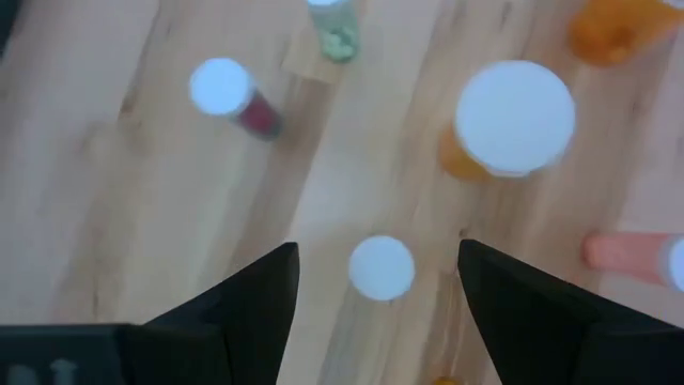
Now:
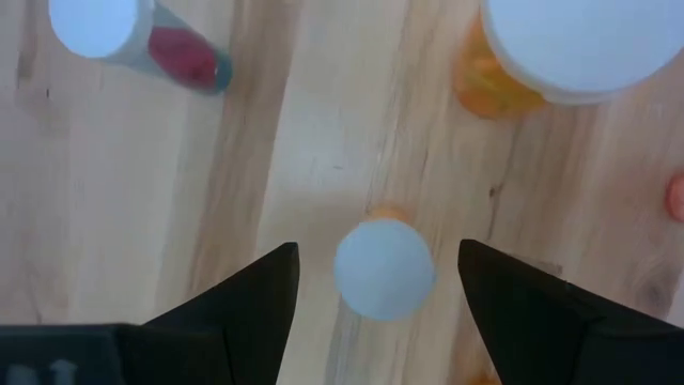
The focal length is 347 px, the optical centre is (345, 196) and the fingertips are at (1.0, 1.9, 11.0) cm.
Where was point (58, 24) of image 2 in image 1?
[195, 90]
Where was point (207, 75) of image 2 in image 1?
[267, 129]
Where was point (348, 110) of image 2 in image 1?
[364, 165]
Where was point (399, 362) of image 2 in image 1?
[381, 361]
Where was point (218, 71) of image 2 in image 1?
[274, 126]
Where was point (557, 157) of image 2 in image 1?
[508, 212]
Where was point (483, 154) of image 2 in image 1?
[457, 205]
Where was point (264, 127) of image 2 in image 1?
[300, 170]
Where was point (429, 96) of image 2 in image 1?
[421, 161]
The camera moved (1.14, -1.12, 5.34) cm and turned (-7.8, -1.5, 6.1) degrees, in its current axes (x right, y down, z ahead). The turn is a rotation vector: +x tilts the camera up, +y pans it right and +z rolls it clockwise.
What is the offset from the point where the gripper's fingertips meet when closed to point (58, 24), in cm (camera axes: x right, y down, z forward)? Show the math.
Match in image 1: (195, 90)
Lens distortion: small
Corrected for the turn = (195, 90) rotated by (7.8, 1.5, -6.1) degrees = (185, 55)
Shift in x = 185 - 58 = 127 px
Pixels from centre = 185 - 345 = -160 px
Depth = (focal length * move right - pixels from centre * move ahead) / shift = (347 * 1.14 - (-160) * 5.34) / 127 = (395.58 - (-854.4)) / 127 = 1249.98 / 127 = 9.8 cm
Right of the camera = (x - centre x) * depth / focal length = (58 - 345) * 9.8 / 347 = -8.1 cm
Down from the camera = (y - centre y) * depth / focal length = (24 - 196) * 9.8 / 347 = -4.9 cm
From the fingertips = (right, down, depth) - fingertips = (-8.1, -4.9, 9.8) - (1.0, 1.9, 11.0) = (-9.1, -6.8, -1.2) cm
Between the fingers? no
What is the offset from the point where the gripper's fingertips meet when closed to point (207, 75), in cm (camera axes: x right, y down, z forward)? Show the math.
Match in image 1: (267, 129)
Lens distortion: small
Corrected for the turn = (267, 129) rotated by (7.8, 1.5, -6.1) degrees = (265, 88)
Shift in x = 265 - 207 = 58 px
Pixels from centre = 265 - 345 = -80 px
Depth = (focal length * move right - pixels from centre * move ahead) / shift = (347 * 1.14 - (-80) * 5.34) / 58 = (395.58 - (-427.2)) / 58 = 822.78 / 58 = 14.2 cm
Right of the camera = (x - centre x) * depth / focal length = (207 - 345) * 14.2 / 347 = -5.6 cm
Down from the camera = (y - centre y) * depth / focal length = (75 - 196) * 14.2 / 347 = -5.0 cm
From the fingertips = (right, down, depth) - fingertips = (-5.6, -5.0, 14.2) - (1.0, 1.9, 11.0) = (-6.6, -6.9, 3.2) cm
Between the fingers? no
